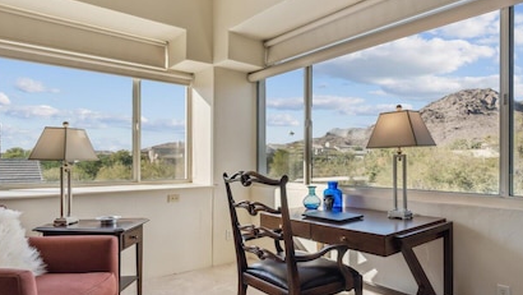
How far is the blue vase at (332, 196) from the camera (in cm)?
280.7
